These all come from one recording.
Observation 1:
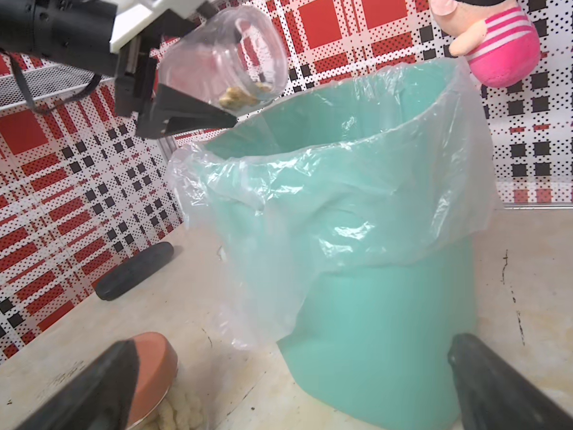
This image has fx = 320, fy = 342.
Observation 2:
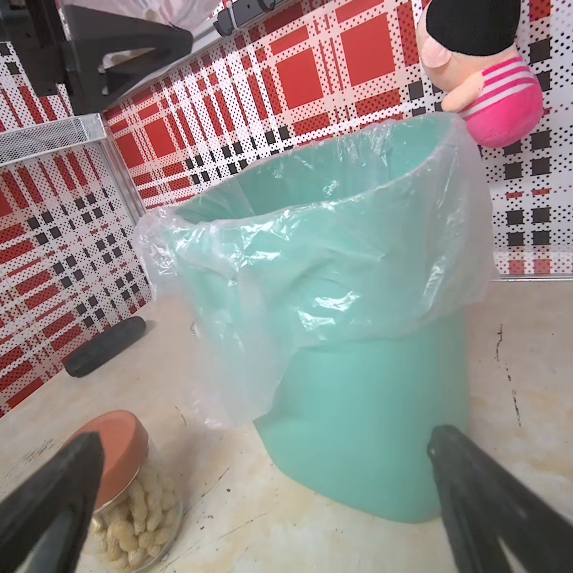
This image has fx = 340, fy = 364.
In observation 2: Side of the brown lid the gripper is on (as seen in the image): right
